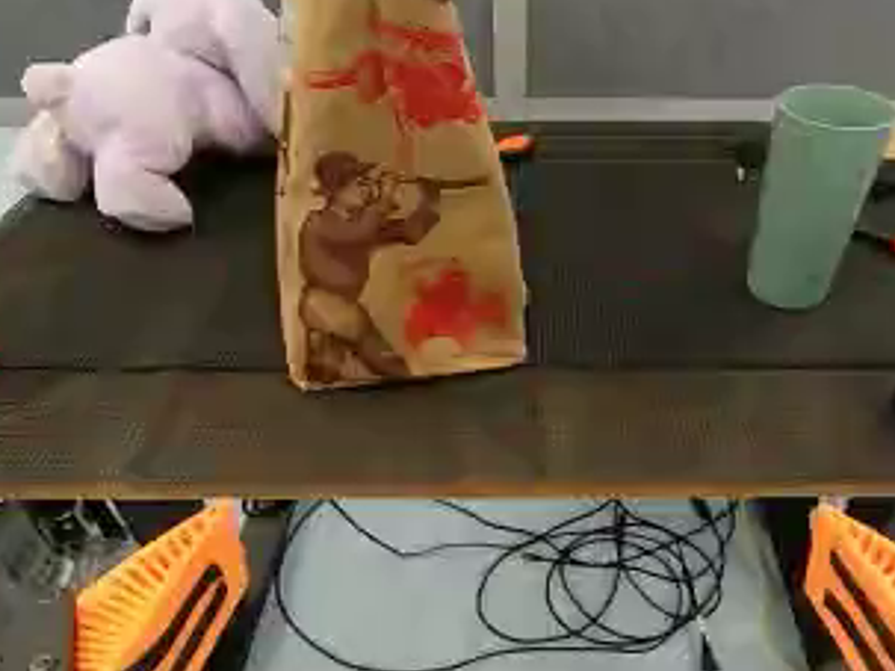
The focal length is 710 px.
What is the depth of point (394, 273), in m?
0.474
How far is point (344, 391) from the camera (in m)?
0.543
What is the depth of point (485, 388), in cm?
54.9
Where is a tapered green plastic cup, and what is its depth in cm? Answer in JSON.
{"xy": [831, 131], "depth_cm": 51.6}
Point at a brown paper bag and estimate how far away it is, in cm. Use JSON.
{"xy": [397, 240], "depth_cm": 45.9}
